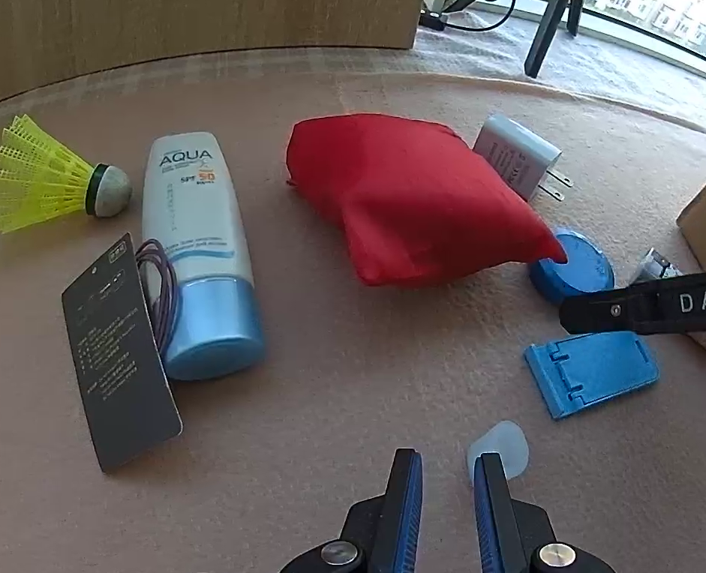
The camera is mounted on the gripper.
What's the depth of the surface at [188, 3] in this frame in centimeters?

approximately 29.2 centimetres

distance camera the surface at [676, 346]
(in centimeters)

approximately 21.8 centimetres

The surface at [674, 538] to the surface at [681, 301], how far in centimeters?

approximately 12.7 centimetres

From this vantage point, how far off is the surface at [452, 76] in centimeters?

approximately 33.3 centimetres

